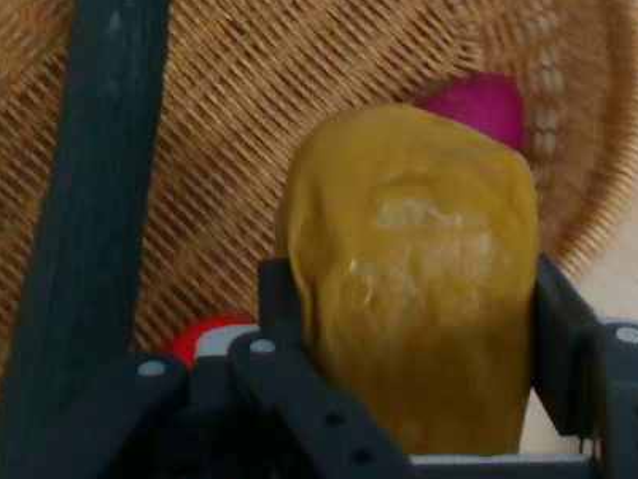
[request] For the point at (460, 261) and the point at (575, 105), which is farther from the camera? Format: JSON
[reply] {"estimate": "point at (575, 105)"}
[request] The yellow-brown potato at (417, 261) — depth in centimeters? Round it. Format: JSON
[reply] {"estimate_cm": 17}
[request] Give me the range from the camera to the point at (51, 191). I need it in centimeters. Round it. Format: JSON
[reply] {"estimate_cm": 31}
[request] How far does the camera sit from the point at (560, 16) in centimeters? Round it. Format: JSON
[reply] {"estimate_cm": 39}
[request] Work out how much farther the point at (61, 24) lies from the camera than the point at (497, 419) does. I need it in centimeters. Round it. Format: JSON
[reply] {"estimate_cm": 22}
[request] Could you estimate how far the point at (201, 32) is from the camera in centimeters? Round it. Format: JSON
[reply] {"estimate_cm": 41}
